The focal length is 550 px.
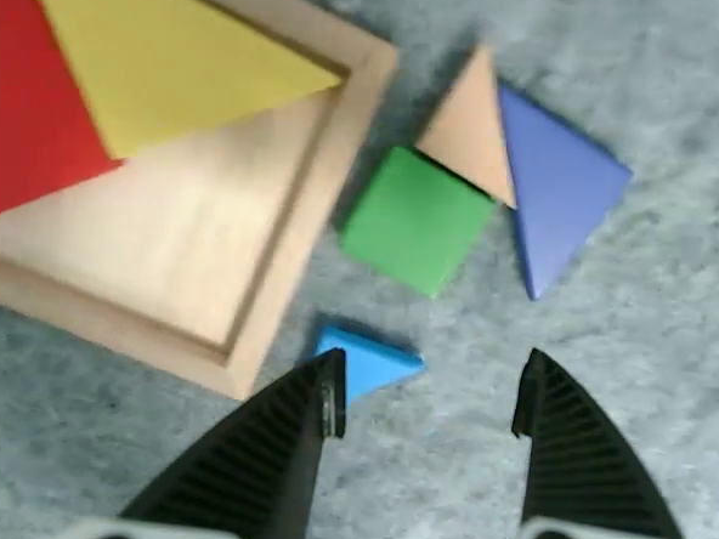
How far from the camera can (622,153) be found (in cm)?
16.3

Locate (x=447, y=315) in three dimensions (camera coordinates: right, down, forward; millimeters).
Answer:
(29, 15, 182)

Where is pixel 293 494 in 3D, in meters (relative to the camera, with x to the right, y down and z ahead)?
(-0.011, 0.038, 0.094)

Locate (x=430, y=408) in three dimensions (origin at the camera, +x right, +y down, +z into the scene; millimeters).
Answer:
(25, 49, 193)

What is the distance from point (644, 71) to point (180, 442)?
196 mm

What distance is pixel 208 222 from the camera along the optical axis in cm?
17.5

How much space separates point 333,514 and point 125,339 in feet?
0.326

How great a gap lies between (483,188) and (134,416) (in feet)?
0.478

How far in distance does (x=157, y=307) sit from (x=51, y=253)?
0.122ft

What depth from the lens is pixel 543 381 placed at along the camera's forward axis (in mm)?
109

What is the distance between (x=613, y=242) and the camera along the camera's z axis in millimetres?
171

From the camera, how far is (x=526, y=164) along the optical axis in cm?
15.5

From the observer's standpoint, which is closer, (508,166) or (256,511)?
(256,511)

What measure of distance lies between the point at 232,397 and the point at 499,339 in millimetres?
92

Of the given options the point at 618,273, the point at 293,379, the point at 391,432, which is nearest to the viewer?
the point at 293,379

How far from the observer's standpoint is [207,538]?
7.6 centimetres

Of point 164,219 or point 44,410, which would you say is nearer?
point 164,219

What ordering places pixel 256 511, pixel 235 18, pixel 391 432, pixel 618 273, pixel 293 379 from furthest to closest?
pixel 391 432 > pixel 618 273 > pixel 235 18 > pixel 293 379 > pixel 256 511

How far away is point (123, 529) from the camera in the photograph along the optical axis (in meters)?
0.074

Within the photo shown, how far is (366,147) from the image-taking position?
6.58 inches

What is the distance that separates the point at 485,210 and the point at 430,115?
0.108 feet

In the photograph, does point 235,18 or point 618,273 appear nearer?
point 235,18

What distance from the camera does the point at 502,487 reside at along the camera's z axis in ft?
0.662
